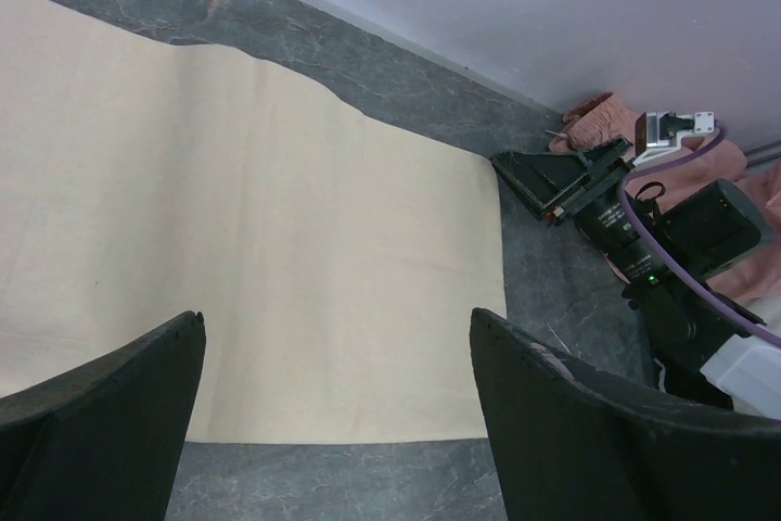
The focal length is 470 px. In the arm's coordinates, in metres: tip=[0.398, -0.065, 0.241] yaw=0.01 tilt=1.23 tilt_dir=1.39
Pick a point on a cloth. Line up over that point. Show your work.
Cloth: at (131, 179)
Spot straight below the gripper: (188, 369)
Error right in the image ≈ -0.054 m
Error up in the image ≈ 0.135 m
Image right, in the arm's axes = (cos(yaw), sin(yaw)) = (cos(0.01), sin(0.01)) = (1.000, 0.010)
Image up, in the arm's axes = (-sin(yaw), cos(yaw)) = (-0.010, 1.000)
Move = error right × image right + error up × image up = -0.054 × (1.000, 0.010) + 0.135 × (-0.010, 1.000) = (-0.055, 0.134) m
New position = tip + move = (0.398, -0.065) + (-0.055, 0.134) = (0.343, 0.069) m
Length of the move = √((-0.055)² + 0.134²) = 0.145 m
Lined up to begin with (within 0.02 m)? 0.145 ≥ 0.02, so no
